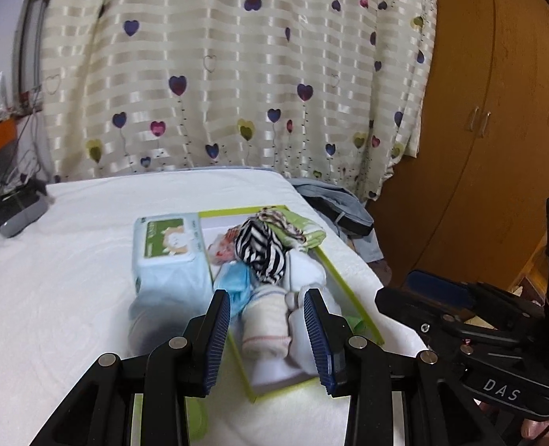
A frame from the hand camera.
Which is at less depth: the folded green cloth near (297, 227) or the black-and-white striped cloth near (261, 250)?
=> Going with the black-and-white striped cloth.
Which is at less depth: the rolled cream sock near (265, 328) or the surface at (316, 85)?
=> Going with the rolled cream sock near (265, 328).
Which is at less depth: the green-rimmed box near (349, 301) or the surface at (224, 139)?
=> Going with the green-rimmed box near (349, 301).
